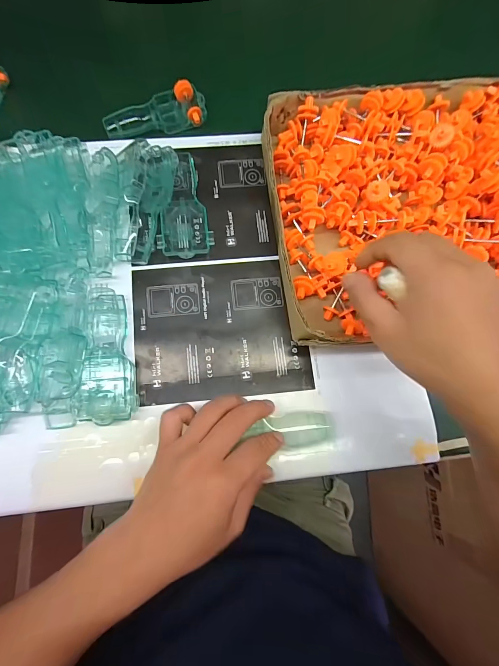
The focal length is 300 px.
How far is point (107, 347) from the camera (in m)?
0.276
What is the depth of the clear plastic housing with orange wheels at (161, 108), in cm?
37.5
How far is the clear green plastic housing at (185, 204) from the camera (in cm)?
33.5
